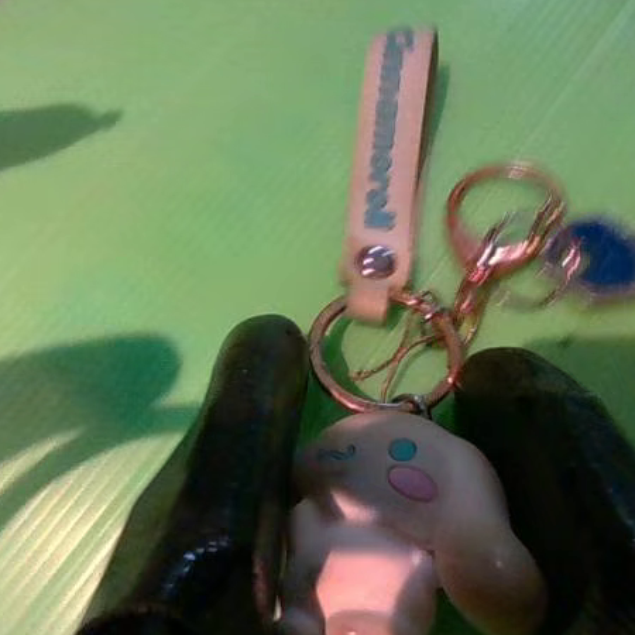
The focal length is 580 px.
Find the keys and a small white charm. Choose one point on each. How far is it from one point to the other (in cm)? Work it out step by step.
Keys: pixel (511, 246), depth ≈ 11.2 cm
Small white charm: pixel (404, 529), depth ≈ 7.5 cm
Offset in the image plane ≈ 4.9 cm
Depth offset = 11.2 − 7.5 = 3.7 cm
Distance = √(offset in the image plane² + depth offset²) = √(4.9² + 3.7²) = 6.1 cm
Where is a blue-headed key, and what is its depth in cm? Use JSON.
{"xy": [610, 254], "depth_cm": 10.5}
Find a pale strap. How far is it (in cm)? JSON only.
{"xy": [387, 143], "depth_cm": 11.3}
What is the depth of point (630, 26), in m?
0.128
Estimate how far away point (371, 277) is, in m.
0.107
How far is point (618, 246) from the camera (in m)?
0.106
